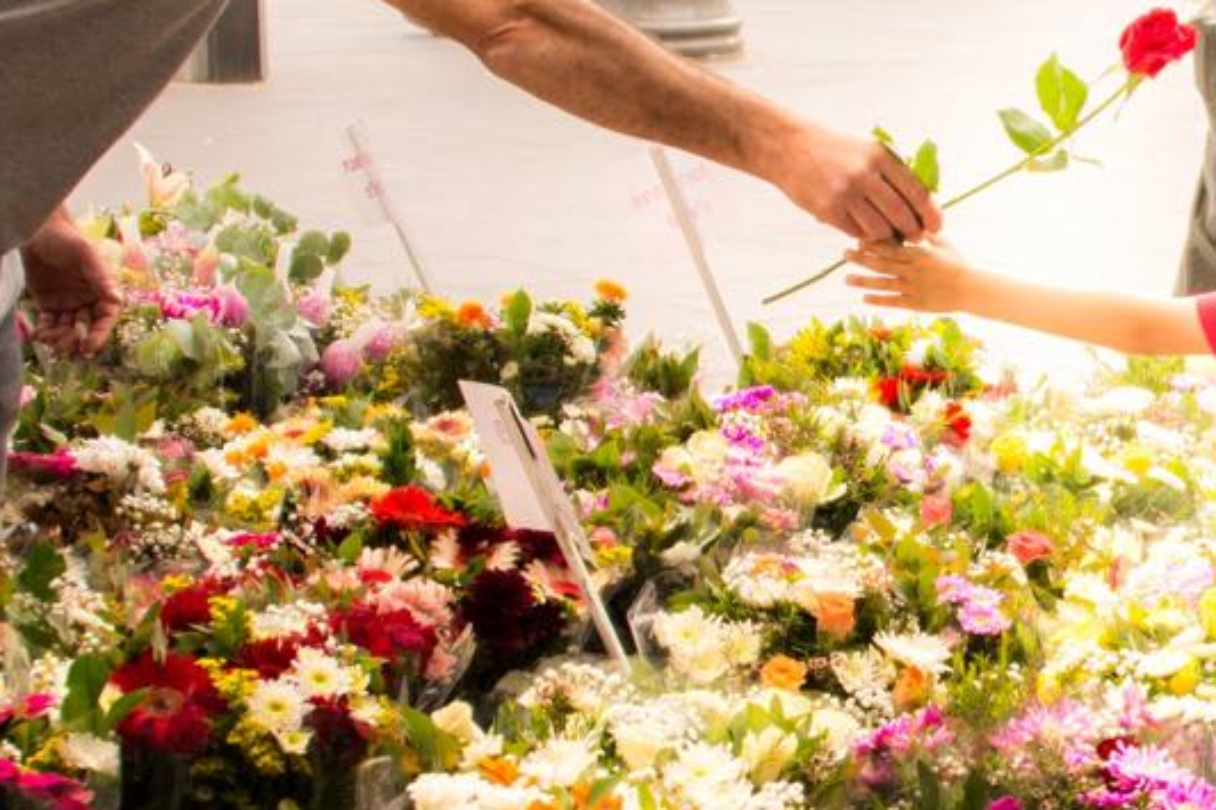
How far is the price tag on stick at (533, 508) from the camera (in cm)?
311.9
